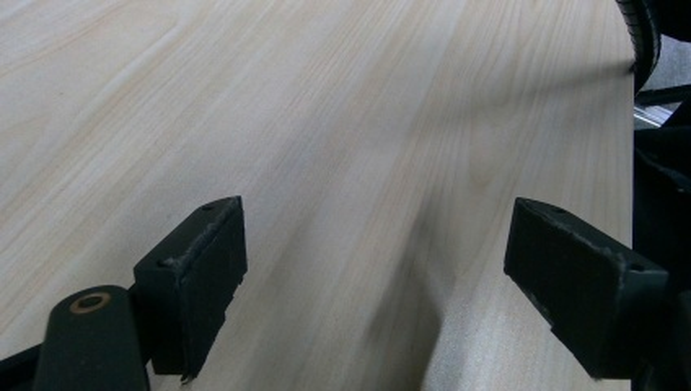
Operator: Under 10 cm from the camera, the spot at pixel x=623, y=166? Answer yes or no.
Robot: No
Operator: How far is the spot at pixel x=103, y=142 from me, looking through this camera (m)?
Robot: 0.136 m
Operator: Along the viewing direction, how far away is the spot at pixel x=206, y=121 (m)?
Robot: 0.146 m
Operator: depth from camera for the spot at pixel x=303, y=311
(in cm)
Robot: 11.8 cm
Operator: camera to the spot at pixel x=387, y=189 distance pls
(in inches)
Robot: 5.6 in
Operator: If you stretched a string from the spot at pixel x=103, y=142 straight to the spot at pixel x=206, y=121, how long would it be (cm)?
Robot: 3.9 cm
